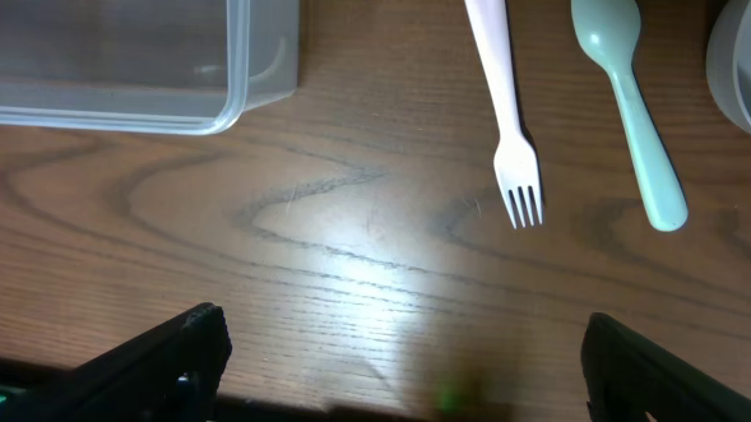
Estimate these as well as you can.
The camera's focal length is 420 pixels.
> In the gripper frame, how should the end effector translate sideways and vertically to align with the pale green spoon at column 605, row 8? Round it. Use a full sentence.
Aligning the claw with the pale green spoon at column 605, row 8 in the tool frame takes 11 centimetres to the right and 7 centimetres up.
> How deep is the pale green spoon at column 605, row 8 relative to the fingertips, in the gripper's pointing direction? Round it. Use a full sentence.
Moving straight along its axis, the tool tip reaches the level of the pale green spoon at column 605, row 8 after 17 centimetres.
